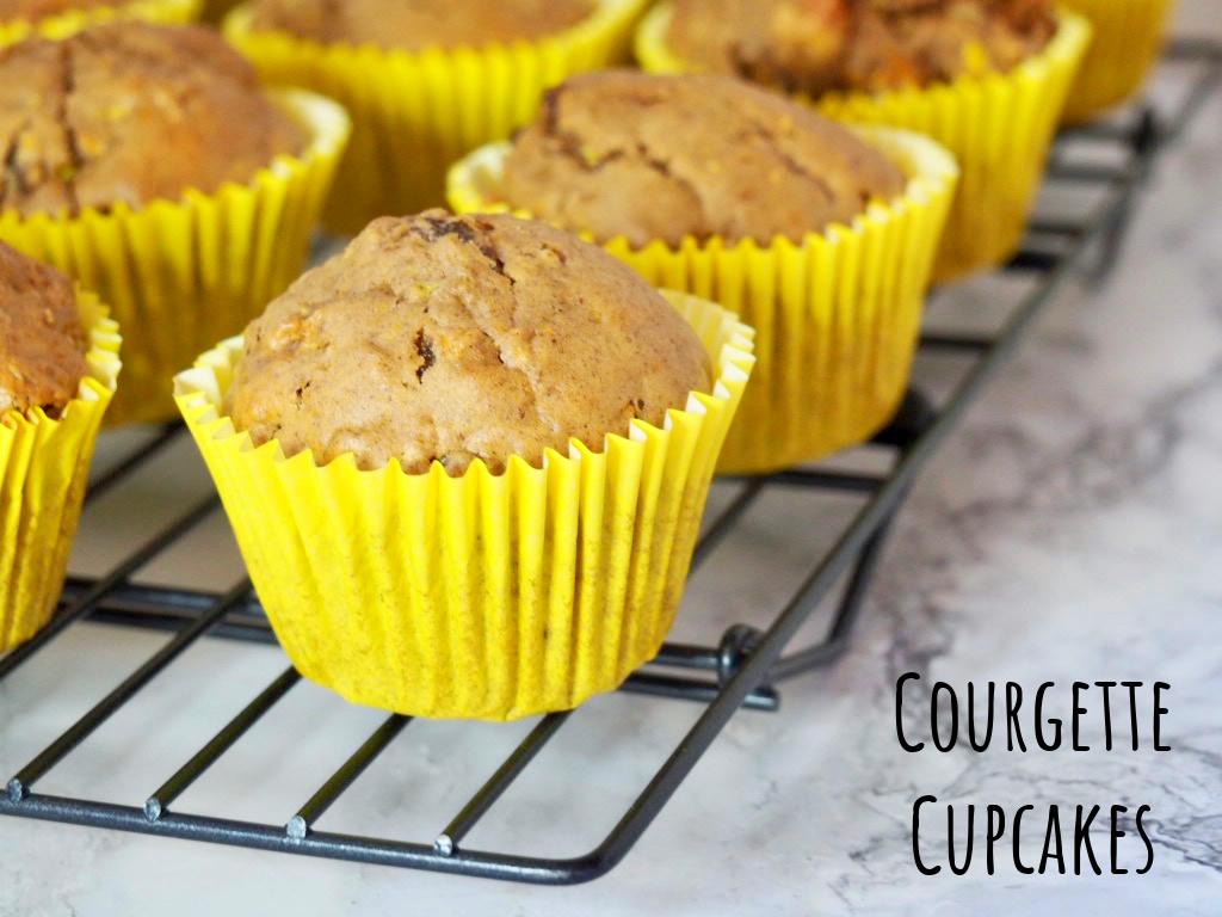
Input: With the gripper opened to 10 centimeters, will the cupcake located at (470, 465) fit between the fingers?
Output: yes
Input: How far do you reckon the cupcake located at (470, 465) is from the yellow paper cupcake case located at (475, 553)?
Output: 1.1 centimeters
